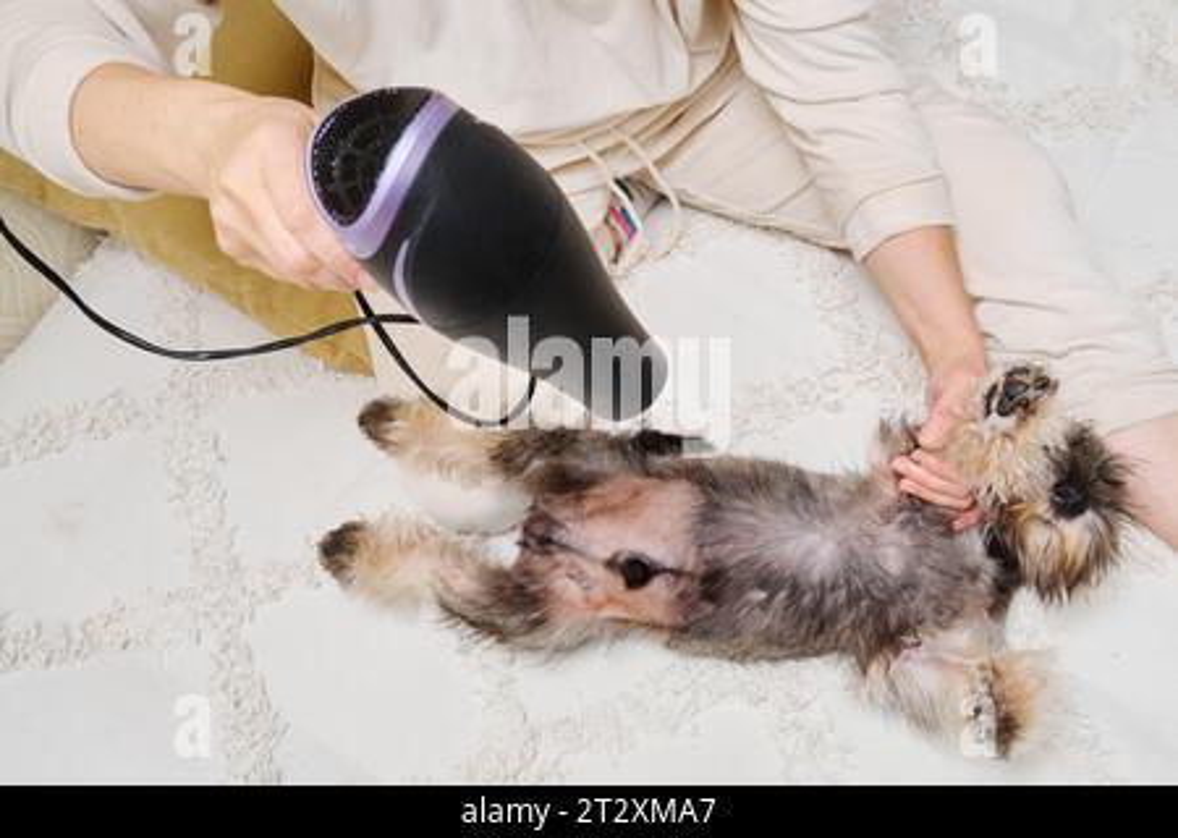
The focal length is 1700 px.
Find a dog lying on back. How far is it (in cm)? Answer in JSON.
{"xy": [768, 548], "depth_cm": 104.6}
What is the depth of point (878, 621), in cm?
104.3
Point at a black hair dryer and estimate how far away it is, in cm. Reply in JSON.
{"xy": [480, 244], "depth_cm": 78.4}
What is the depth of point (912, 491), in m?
1.055
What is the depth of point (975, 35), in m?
1.312
